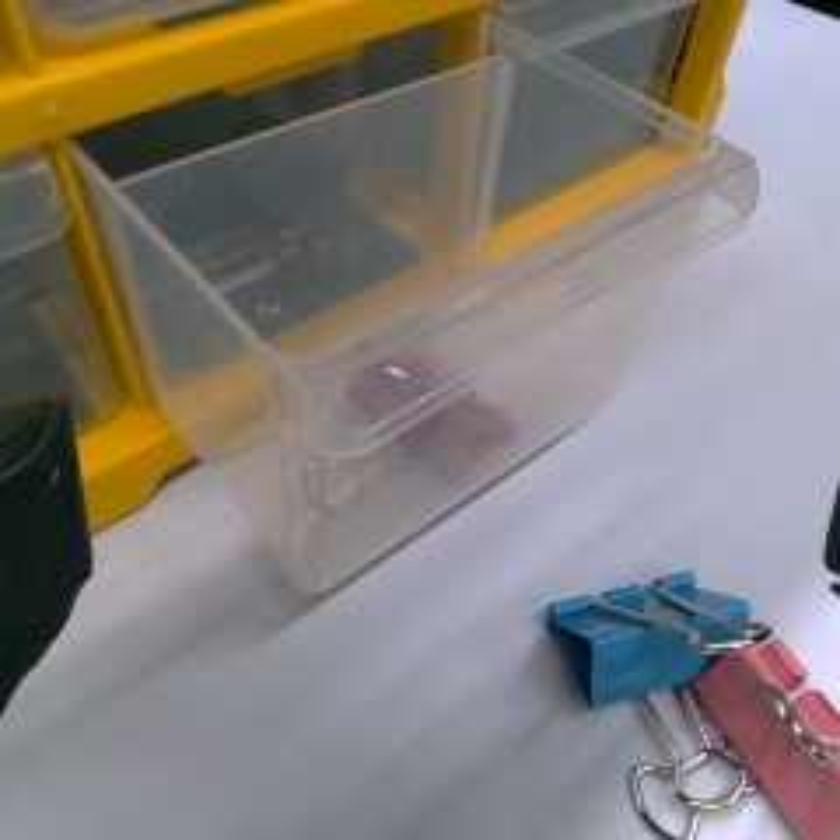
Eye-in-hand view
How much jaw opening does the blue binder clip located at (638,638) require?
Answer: 25 mm
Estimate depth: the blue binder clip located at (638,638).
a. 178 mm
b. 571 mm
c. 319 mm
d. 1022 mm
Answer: a
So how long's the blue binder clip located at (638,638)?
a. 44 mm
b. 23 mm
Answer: a
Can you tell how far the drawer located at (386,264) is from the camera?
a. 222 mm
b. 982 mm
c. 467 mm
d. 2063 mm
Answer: a
